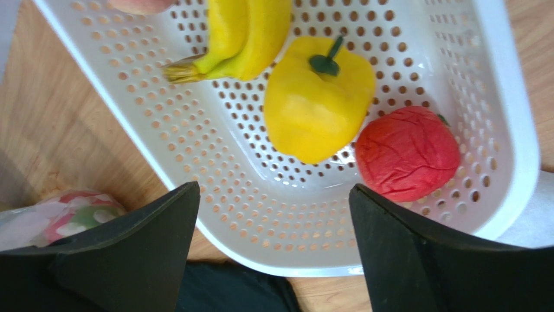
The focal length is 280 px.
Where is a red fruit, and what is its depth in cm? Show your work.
Pixel: (406, 152)
Endpoints: (362, 177), (451, 132)
Size in the image = sqrt((451 - 362)^2 + (177 - 132)^2) = 100 px
Actual size ≈ 6.2 cm
Depth = focal length * actual size / size in the image = 280 * 6.2 / 100 = 17.4 cm
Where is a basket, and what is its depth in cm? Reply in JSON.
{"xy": [194, 150], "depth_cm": 26.1}
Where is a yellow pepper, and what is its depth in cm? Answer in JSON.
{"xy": [318, 107], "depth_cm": 17.0}
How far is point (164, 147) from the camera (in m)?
0.241
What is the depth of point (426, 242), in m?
0.072
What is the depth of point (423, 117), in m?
0.182
